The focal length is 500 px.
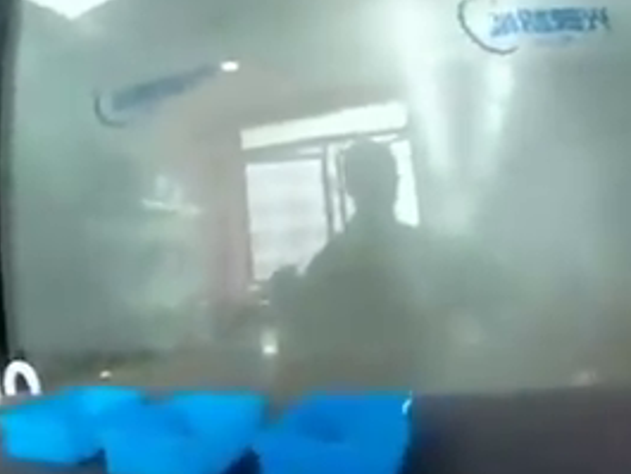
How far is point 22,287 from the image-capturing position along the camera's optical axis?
0.92 meters

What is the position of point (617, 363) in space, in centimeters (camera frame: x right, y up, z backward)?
(42.7, -15.9, -59.6)

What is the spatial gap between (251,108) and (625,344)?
25.64 inches

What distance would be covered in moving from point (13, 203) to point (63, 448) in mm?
684

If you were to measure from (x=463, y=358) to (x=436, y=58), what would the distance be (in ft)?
1.38

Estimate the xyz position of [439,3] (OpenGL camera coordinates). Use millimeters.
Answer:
(192, 347, -681)

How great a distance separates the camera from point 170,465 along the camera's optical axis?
0.41 m

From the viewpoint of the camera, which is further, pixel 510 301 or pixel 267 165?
pixel 267 165

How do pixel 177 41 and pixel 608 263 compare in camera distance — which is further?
pixel 177 41

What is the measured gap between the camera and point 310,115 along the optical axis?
2.425ft

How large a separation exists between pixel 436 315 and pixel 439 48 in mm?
377

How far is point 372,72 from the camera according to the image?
71.0 centimetres

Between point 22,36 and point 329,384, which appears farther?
point 22,36

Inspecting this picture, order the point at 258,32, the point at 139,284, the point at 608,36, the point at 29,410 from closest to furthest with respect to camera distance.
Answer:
the point at 29,410 → the point at 608,36 → the point at 258,32 → the point at 139,284

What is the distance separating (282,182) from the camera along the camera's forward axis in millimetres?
751

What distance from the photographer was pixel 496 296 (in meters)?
0.66

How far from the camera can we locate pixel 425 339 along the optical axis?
68.4 centimetres

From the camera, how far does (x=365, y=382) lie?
70.8cm

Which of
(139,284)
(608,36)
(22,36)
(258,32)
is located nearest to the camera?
(608,36)

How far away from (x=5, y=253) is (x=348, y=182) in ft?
2.44

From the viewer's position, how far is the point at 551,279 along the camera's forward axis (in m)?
0.63

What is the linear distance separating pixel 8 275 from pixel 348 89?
788mm

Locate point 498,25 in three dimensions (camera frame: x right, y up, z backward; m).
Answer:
(0.273, 0.308, -0.655)
